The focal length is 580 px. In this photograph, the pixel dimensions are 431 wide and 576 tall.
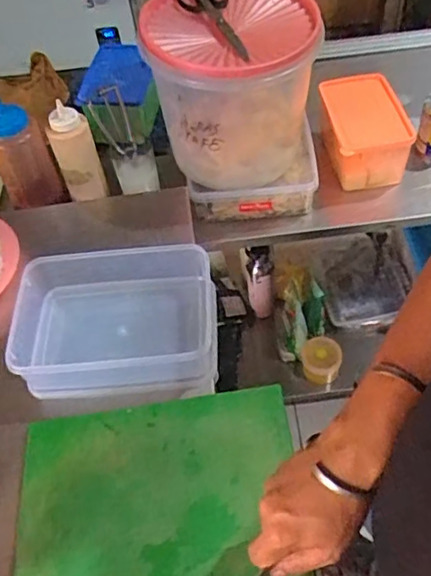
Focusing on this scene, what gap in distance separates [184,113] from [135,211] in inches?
7.23

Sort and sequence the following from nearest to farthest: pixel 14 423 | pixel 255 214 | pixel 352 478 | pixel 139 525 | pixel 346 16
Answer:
1. pixel 352 478
2. pixel 139 525
3. pixel 14 423
4. pixel 255 214
5. pixel 346 16

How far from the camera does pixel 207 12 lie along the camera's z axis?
831 mm

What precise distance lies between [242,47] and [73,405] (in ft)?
1.73

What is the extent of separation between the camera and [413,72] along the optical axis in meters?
1.19

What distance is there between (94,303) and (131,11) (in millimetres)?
2199

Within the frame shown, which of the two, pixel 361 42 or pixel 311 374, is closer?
pixel 361 42

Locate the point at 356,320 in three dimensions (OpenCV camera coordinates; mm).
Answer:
(366, 83, 1478)

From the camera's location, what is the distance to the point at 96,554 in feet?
1.96

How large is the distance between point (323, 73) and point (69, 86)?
52.7 cm

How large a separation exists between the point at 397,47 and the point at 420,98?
12.6cm

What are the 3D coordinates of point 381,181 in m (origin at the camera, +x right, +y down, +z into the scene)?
(0.288, -0.183, 0.975)

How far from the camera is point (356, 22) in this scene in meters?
2.46

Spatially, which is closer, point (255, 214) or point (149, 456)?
point (149, 456)

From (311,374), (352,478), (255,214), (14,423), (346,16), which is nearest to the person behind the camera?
(352,478)

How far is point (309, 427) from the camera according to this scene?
4.827ft

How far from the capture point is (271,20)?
2.667ft

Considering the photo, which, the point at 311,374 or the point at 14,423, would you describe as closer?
the point at 14,423

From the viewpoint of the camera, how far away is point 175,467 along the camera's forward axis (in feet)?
2.08

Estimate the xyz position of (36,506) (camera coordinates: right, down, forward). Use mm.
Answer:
(-186, 228, 626)

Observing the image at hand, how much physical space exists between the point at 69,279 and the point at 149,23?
0.38 metres

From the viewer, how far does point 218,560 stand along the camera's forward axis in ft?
1.90

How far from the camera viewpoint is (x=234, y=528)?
23.51 inches
